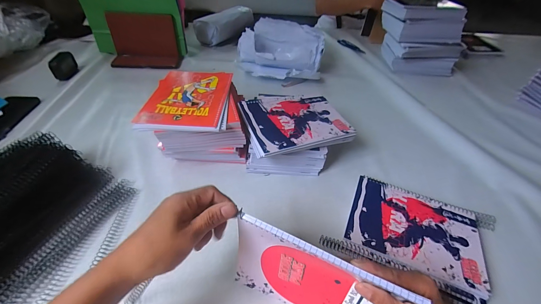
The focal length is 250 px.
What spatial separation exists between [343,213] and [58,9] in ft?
5.123

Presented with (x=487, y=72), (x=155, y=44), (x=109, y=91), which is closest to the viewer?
(x=109, y=91)

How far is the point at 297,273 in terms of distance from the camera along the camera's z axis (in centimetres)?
30.9

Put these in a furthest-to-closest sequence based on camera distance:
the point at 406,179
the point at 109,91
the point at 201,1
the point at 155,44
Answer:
the point at 201,1
the point at 155,44
the point at 109,91
the point at 406,179

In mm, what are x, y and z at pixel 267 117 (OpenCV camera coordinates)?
(-6, -68, 502)

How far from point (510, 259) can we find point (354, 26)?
3.751 feet

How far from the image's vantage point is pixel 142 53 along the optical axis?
2.691 feet

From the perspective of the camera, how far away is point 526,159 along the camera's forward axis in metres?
0.575

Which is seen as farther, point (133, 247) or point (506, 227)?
point (506, 227)

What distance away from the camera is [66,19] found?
123.7 centimetres

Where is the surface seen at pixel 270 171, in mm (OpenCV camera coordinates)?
(0, 39, 510)

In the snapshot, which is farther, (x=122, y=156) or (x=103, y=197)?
(x=122, y=156)

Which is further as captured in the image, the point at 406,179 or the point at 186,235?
the point at 406,179

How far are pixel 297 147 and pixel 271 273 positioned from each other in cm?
21.4

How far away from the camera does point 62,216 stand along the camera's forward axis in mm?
405

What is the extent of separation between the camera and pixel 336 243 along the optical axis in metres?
0.396

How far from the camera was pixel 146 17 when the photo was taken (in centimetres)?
76.2

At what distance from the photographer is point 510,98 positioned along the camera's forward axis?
79.3cm

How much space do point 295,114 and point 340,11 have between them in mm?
728

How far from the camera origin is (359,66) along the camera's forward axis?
2.882 feet

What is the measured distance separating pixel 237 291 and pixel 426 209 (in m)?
0.340

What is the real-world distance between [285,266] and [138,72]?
0.738 meters

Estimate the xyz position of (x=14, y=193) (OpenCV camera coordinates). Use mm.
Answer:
(-373, 61, 369)
